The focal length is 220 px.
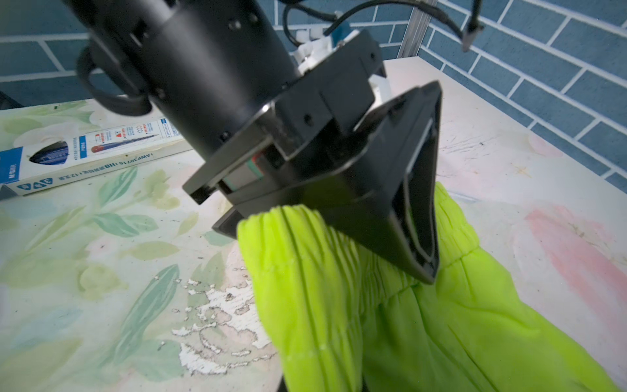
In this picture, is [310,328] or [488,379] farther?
[488,379]

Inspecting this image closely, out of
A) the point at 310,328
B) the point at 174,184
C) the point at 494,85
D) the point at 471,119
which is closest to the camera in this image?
the point at 310,328

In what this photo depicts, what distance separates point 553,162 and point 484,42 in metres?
0.26

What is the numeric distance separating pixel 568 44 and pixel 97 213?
643 mm

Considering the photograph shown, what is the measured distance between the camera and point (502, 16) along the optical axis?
396 mm

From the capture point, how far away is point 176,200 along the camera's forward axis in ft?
0.70

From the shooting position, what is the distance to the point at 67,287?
0.530ft

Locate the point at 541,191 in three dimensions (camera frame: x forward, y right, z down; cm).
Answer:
(29.0, 29.4, -1.4)

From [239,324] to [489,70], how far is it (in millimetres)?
579

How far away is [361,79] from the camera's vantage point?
7.7cm

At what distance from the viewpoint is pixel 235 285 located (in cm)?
17.5

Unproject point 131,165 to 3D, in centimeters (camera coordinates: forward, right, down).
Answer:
(22.9, -19.4, -3.6)

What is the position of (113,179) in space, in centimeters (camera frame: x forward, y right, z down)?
(22.0, -20.4, -2.1)

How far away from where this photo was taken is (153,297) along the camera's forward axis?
16.4 cm

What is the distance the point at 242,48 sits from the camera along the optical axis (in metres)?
0.08

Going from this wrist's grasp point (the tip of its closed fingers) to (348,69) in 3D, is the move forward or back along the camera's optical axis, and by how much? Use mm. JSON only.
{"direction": "back", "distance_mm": 20}

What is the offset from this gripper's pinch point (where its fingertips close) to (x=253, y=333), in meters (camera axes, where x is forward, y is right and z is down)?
(0.063, -0.045, 0.037)

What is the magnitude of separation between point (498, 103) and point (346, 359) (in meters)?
0.55

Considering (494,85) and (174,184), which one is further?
(494,85)

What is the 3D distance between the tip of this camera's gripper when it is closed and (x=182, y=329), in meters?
0.12

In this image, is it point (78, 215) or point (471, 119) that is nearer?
point (78, 215)

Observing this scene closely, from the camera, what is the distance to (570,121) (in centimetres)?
35.8

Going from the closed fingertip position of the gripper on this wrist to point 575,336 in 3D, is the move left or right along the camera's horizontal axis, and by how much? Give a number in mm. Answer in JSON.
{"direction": "right", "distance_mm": 217}

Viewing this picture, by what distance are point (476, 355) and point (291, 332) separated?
165 mm

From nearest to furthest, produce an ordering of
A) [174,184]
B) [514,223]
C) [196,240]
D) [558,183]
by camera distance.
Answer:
[196,240] < [174,184] < [514,223] < [558,183]

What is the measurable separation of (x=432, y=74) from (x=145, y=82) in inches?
21.25

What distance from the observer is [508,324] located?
0.16m
